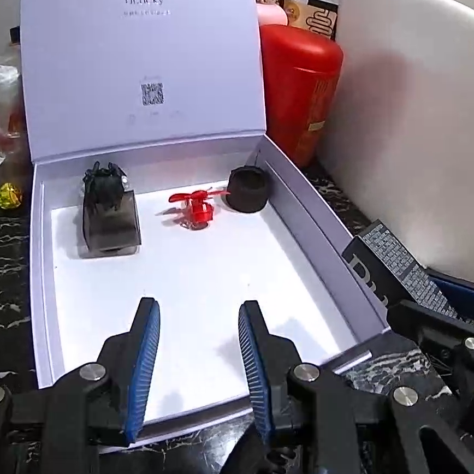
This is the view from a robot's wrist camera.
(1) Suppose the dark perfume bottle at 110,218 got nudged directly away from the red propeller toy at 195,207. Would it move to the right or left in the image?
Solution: Left
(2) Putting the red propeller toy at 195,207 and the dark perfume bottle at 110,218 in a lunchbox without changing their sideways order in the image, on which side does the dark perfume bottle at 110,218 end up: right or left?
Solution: Left
